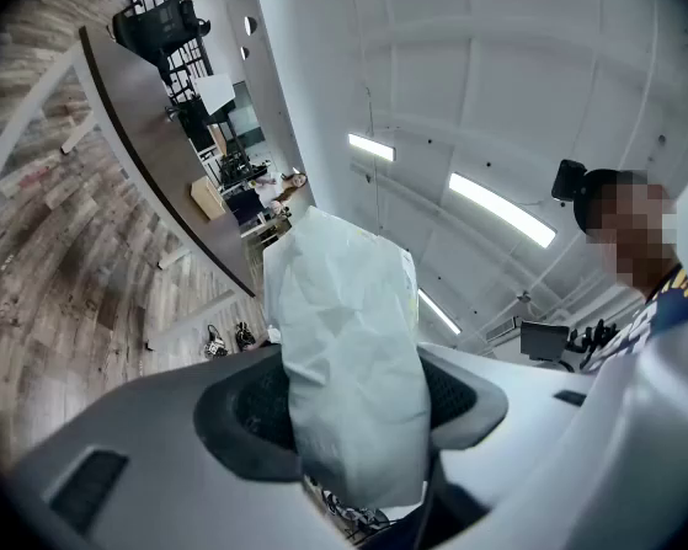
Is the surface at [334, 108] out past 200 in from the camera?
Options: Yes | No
No
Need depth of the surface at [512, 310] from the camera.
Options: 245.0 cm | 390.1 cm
245.0 cm
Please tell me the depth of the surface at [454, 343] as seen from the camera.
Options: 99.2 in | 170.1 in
170.1 in
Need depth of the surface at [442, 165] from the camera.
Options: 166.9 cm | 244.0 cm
244.0 cm
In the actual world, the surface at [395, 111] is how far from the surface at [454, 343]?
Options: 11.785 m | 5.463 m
5.463 m
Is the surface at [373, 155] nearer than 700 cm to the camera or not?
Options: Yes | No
Yes
